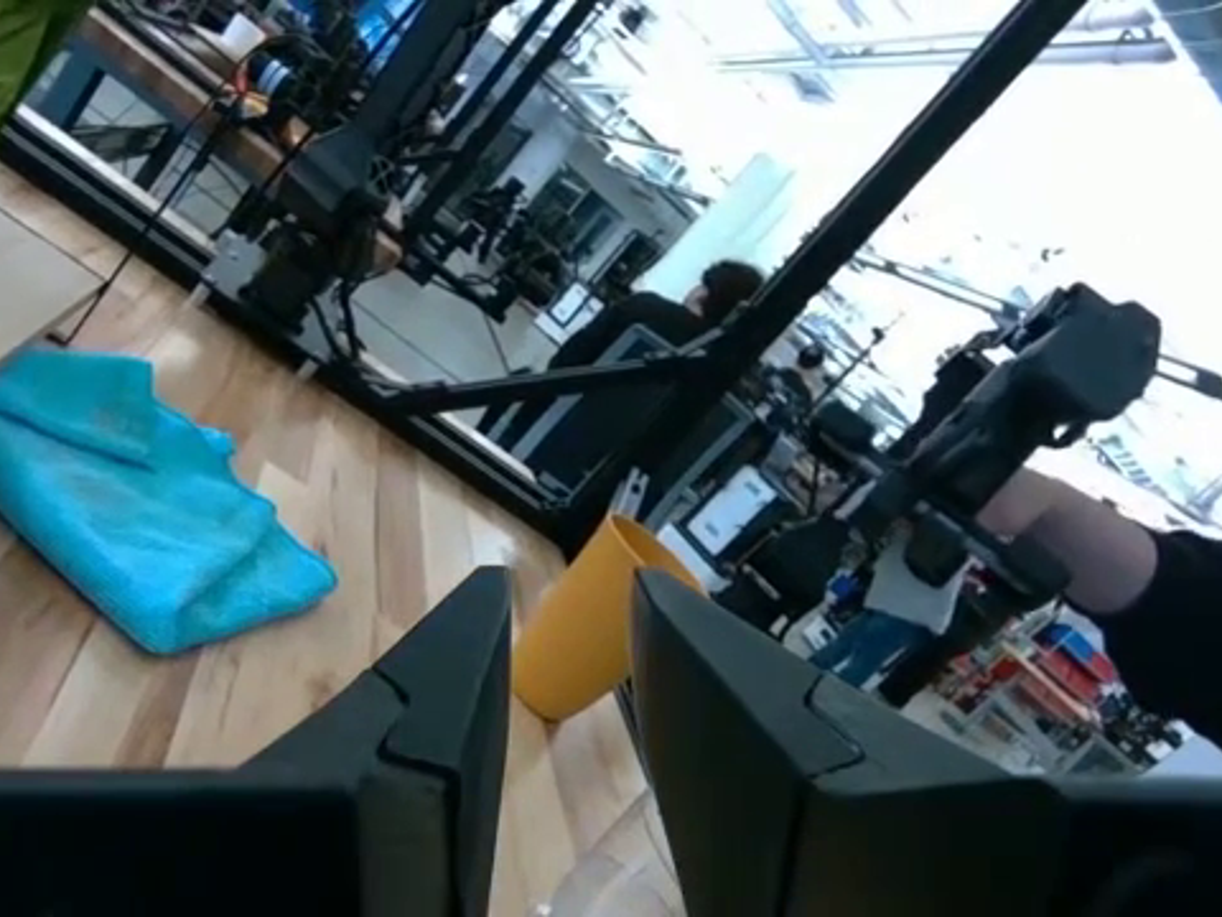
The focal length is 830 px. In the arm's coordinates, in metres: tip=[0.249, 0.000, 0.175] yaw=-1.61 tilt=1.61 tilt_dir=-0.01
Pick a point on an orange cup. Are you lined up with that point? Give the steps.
Orange cup: pixel (571, 650)
Spot straight below the gripper: below the image
Offset right in the image ≈ 0.155 m
Offset up in the image ≈ 0.353 m
Image right, in the arm's axes = (cos(yaw), sin(yaw)) = (cos(-1.61), sin(-1.61)) = (-0.039, -0.999)
Image up, in the arm's axes = (-sin(yaw), cos(yaw)) = (0.999, -0.039)
Move = offset right × image right + offset up × image up = 0.155 × (-0.039, -0.999) + 0.353 × (0.999, -0.039) = (0.347, -0.169) m
Goal = tip + move = (0.249, 0.000) + (0.347, -0.169) = (0.596, -0.169) m
Distance to move = √(0.347² + (-0.169)²) = 0.386 m
Lined up (within 0.02 m)? 0.386 ≥ 0.02, so no
